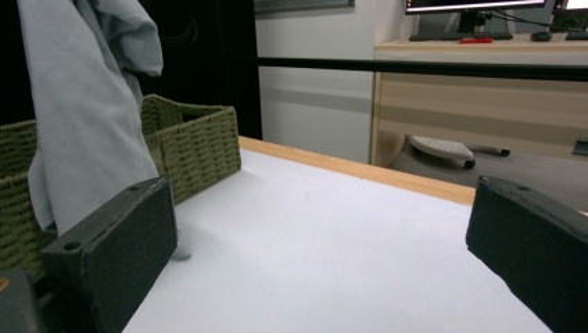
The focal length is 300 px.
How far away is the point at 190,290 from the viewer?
1.031 feet

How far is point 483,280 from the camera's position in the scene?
30.5cm

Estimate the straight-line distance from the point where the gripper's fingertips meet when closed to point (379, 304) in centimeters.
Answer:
22.9

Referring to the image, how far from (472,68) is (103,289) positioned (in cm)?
113.7

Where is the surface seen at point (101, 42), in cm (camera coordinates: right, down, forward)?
(-20.5, -13.2, 31.9)

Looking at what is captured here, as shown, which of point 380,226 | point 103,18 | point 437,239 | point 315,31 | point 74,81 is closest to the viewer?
point 74,81

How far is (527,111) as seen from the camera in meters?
1.178

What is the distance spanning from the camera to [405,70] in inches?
43.00

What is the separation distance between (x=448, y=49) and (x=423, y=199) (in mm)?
1063

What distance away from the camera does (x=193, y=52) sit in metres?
1.563

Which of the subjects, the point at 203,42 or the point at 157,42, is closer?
the point at 157,42

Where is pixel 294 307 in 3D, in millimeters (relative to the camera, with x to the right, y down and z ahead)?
(1, 136, 290)

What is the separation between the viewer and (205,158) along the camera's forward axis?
19.47 inches

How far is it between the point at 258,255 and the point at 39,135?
24.6cm

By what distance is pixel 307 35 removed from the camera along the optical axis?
5.126 ft

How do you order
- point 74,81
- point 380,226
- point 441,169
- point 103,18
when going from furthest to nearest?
point 441,169
point 380,226
point 103,18
point 74,81

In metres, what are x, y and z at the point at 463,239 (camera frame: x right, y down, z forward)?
(0.206, 0.088, 0.363)

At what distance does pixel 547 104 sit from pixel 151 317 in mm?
1436

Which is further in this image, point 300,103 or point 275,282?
point 300,103

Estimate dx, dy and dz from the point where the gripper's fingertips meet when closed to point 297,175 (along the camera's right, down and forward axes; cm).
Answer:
(-0.2, 1.0, 42.4)

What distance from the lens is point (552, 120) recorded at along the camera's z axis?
1.137 m

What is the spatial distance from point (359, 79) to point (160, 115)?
1111mm

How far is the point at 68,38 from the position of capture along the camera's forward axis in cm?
27.6

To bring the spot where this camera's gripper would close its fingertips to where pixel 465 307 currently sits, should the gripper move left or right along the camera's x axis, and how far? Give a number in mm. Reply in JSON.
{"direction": "right", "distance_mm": 152}

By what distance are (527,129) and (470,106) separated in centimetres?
22.8

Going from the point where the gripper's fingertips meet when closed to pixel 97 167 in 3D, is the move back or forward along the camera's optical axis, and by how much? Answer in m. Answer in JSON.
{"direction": "forward", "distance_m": 0.170}
